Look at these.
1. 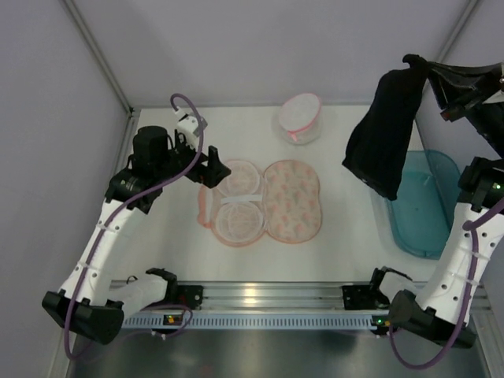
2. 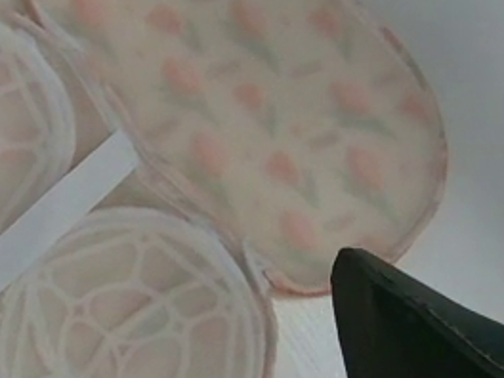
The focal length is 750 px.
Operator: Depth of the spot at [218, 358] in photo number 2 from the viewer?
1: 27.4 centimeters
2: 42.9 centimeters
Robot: 2: 42.9 centimeters
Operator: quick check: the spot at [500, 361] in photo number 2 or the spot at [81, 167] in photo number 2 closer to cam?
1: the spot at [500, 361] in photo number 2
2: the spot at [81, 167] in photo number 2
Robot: 1: the spot at [500, 361] in photo number 2
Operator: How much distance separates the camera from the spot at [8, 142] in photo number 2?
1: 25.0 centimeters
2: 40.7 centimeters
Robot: 2: 40.7 centimeters
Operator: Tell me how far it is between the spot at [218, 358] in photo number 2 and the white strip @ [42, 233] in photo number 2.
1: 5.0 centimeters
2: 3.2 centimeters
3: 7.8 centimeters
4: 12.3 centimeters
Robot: 4: 12.3 centimeters
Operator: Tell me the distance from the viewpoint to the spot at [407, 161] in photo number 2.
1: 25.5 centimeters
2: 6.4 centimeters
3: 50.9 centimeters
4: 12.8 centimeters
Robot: 3: 50.9 centimeters
